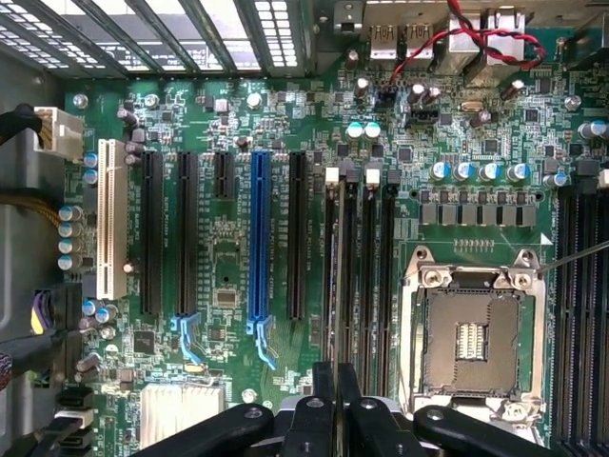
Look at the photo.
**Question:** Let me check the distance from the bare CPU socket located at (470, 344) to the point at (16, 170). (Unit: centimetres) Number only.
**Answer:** 25.9

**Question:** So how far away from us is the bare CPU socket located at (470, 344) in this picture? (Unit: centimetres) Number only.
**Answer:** 20.3

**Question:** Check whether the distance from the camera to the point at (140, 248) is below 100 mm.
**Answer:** no

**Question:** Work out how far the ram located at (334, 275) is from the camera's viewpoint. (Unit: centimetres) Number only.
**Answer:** 20.6

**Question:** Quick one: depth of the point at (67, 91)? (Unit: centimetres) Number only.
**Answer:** 21.3

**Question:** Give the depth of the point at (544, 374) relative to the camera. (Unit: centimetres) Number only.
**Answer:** 20.2

